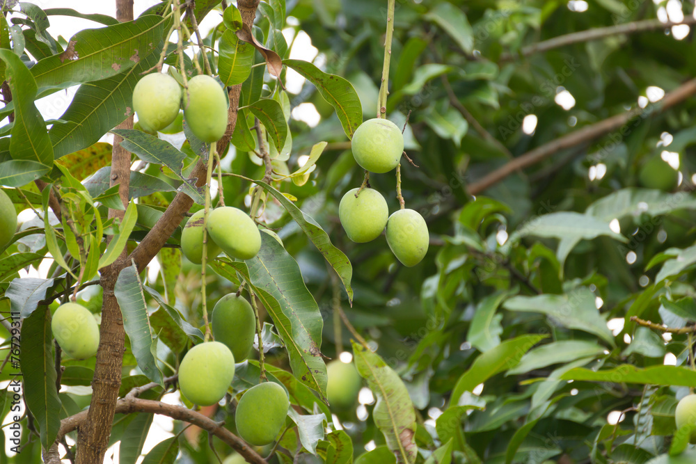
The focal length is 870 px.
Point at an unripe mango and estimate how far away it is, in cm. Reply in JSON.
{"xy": [205, 108], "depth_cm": 101.1}
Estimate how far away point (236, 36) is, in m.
1.106
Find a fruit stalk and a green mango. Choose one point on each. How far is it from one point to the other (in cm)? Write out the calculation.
Fruit stalk: at (206, 242), depth ≈ 105.3 cm
Green mango: at (234, 325), depth ≈ 114.8 cm
Gap in the image plane ≈ 11.3 cm
Depth gap = 114.8 − 105.3 = 9.5 cm
Total distance = √(gap in the image plane² + depth gap²) = √(11.3² + 9.5²) = 14.8 cm
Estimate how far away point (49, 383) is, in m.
1.211
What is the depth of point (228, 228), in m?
1.022
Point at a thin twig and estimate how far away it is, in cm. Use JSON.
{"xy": [259, 338], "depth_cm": 114.0}
